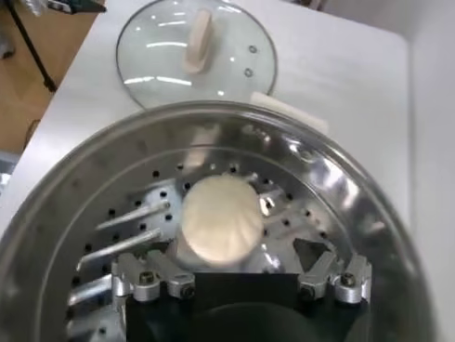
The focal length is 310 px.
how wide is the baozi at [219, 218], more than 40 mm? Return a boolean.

True

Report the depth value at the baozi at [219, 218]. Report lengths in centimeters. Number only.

24.9

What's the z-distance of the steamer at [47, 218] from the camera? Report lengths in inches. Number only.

9.0

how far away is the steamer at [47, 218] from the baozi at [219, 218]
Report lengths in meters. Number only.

0.130

